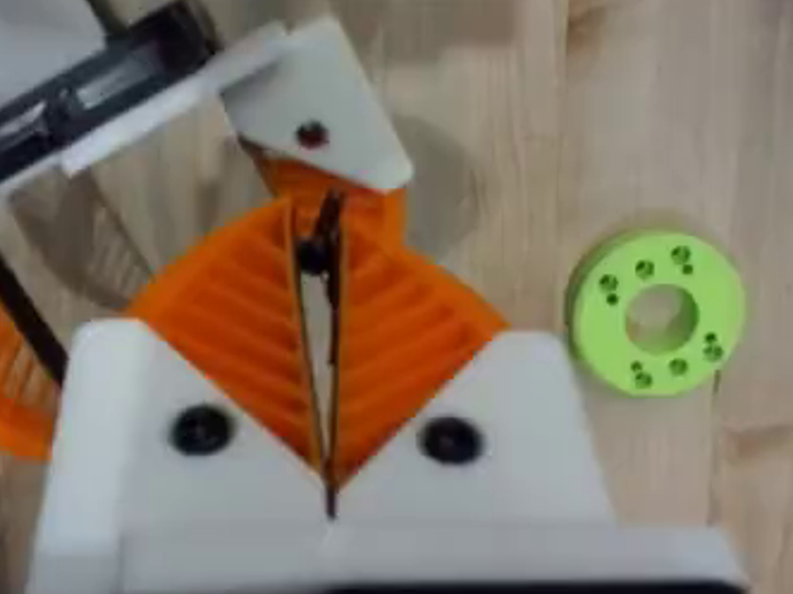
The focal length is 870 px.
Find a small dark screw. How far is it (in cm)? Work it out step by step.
Pixel: (201, 423)
Endpoints: (170, 430), (232, 430)
Size in the image = 232 - 170 = 62 px
Actual size ≈ 1.0 cm
Distance from the camera = focal length * actual size / size in the image = 870 * 1.0 / 62 = 14.0 cm
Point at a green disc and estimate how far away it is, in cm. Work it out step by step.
Pixel: (653, 359)
Endpoints: (567, 312), (744, 312)
Size in the image = 744 - 567 = 177 px
Actual size ≈ 8.9 cm
Distance from the camera = focal length * actual size / size in the image = 870 * 8.9 / 177 = 43.7 cm
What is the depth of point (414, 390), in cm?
15.1
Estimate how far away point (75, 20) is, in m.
0.220
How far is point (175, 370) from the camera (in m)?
0.150
